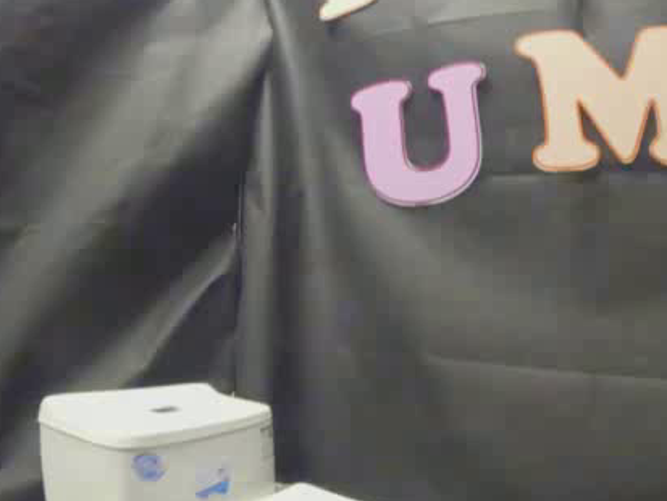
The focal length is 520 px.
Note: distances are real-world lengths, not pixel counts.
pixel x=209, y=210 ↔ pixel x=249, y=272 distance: 17 centimeters
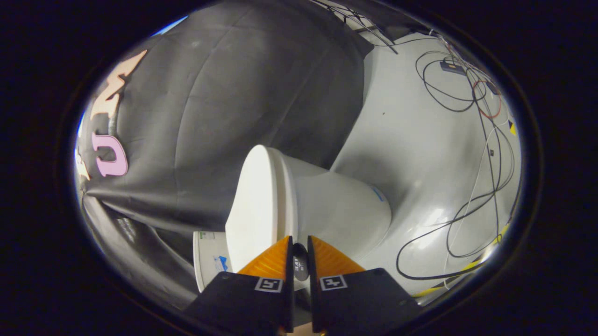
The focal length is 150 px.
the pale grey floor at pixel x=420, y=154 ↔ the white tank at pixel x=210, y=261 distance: 67 centimeters
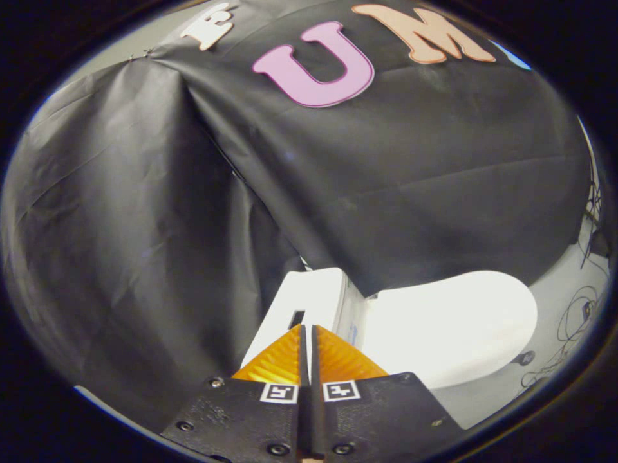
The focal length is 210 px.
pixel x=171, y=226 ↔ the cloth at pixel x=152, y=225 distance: 5 centimeters
